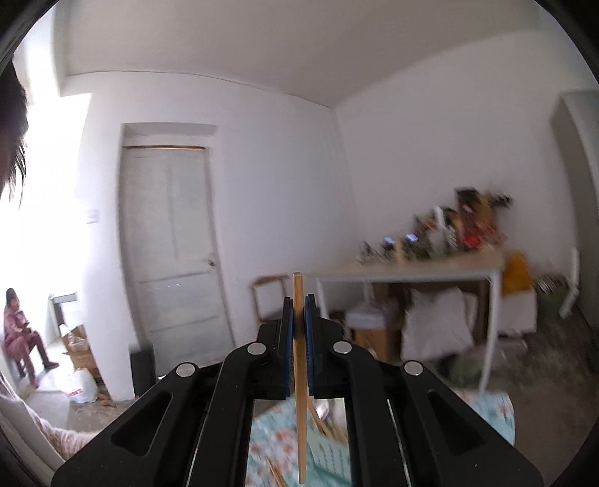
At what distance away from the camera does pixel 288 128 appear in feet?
7.633

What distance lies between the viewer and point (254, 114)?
2.080 metres

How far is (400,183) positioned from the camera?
222.8cm

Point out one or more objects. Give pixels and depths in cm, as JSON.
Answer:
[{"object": "upright wooden chopstick", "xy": [300, 375], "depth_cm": 10.5}]

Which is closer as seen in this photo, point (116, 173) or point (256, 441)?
point (256, 441)

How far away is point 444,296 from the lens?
4.326ft

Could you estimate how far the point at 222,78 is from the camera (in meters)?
1.871

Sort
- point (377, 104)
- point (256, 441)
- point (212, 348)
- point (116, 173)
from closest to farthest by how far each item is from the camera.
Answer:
point (256, 441) → point (116, 173) → point (212, 348) → point (377, 104)

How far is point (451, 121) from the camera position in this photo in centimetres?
164.3

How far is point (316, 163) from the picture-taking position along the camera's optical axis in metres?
2.509

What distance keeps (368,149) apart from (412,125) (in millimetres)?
637

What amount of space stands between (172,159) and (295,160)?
1248mm

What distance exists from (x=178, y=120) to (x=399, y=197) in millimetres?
2319

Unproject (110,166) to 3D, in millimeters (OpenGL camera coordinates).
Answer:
(-1435, 622, -1261)

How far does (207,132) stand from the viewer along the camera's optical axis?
188.2 cm

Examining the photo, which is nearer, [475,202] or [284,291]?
[475,202]

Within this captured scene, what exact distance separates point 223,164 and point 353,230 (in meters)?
1.664

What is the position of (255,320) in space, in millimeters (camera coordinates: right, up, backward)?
(-350, -611, -1853)
